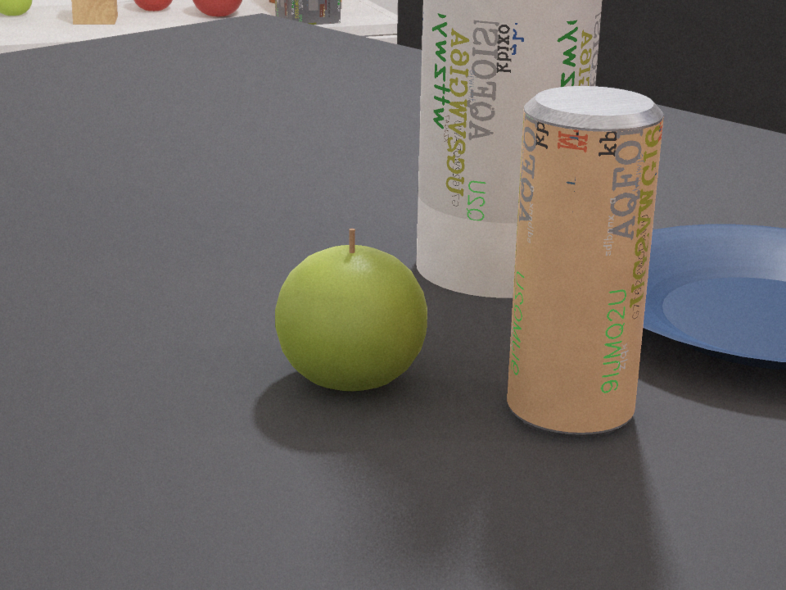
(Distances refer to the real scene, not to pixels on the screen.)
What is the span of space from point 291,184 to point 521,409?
0.339 metres

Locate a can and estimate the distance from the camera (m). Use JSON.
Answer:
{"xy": [582, 258], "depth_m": 0.512}

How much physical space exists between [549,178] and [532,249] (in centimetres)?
3.1

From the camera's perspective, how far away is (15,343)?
620mm

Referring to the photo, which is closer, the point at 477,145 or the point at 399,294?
the point at 399,294

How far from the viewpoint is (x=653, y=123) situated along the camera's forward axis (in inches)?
19.72

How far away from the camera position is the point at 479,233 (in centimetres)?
67.1

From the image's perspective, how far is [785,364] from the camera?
59.8cm

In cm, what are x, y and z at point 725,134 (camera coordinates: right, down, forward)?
(24.0, -11.6, 97.3)

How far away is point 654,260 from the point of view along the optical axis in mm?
700

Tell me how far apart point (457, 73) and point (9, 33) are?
55.79 inches

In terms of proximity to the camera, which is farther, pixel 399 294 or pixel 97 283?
pixel 97 283

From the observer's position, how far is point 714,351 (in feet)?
1.996

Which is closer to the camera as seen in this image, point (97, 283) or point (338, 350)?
point (338, 350)

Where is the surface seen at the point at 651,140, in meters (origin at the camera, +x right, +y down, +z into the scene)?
(0.096, -0.058, 0.503)

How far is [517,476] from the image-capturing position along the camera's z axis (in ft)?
1.695

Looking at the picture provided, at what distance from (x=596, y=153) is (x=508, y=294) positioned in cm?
19.3

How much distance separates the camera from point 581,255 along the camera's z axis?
51.1cm
